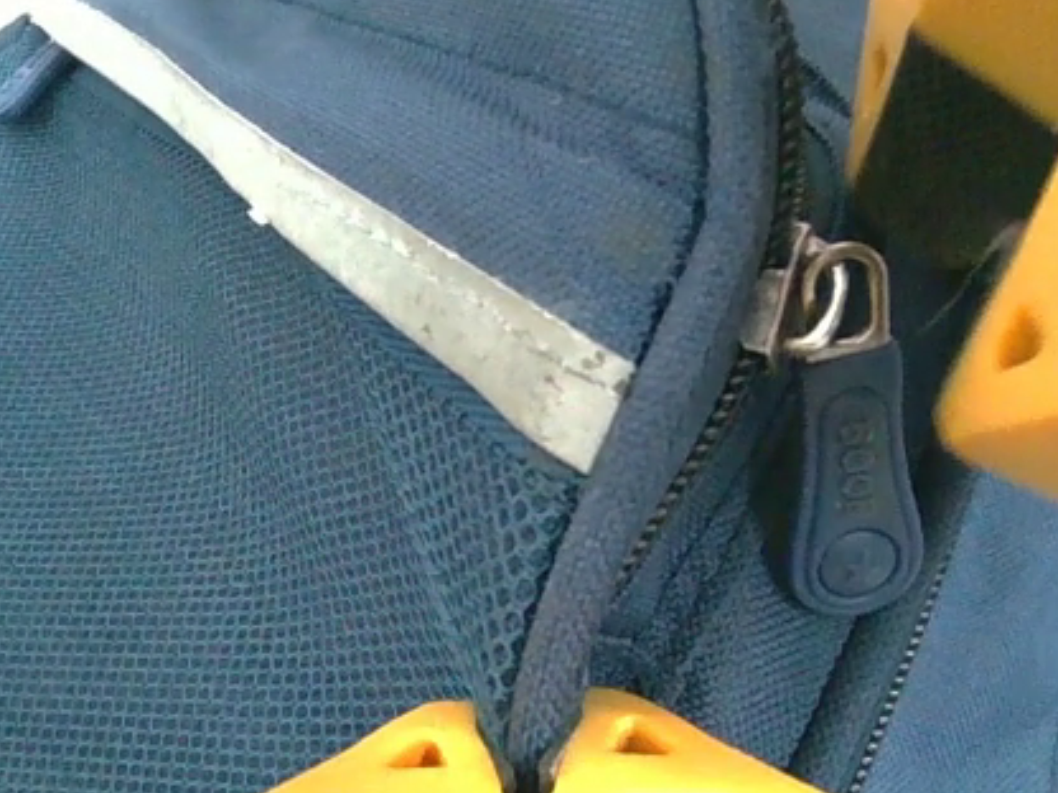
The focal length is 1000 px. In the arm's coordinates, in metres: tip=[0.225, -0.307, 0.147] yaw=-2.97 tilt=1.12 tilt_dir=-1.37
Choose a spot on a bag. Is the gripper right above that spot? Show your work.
Bag: at (250, 377)
Spot straight below the gripper: (522, 746)
Gap right in the picture ~ -0.041 m
Gap up in the picture ~ 0.058 m
Picture right, in the arm's axes = (cos(yaw), sin(yaw)) = (cos(-2.97), sin(-2.97)) = (-0.985, -0.171)
Picture up, in the arm's axes = (-sin(yaw), cos(yaw)) = (0.171, -0.985)
Move = gap right * picture right + gap up * picture up = -0.041 * (-0.985, -0.171) + 0.058 * (0.171, -0.985) = (0.050, -0.050) m
New position = tip + move = (0.225, -0.307) + (0.050, -0.050) = (0.275, -0.357) m
Distance to move = sqrt(0.050**2 + (-0.050)**2) = 0.071 m
Lined up (within 0.02 m)? 0.071 >= 0.02, so no
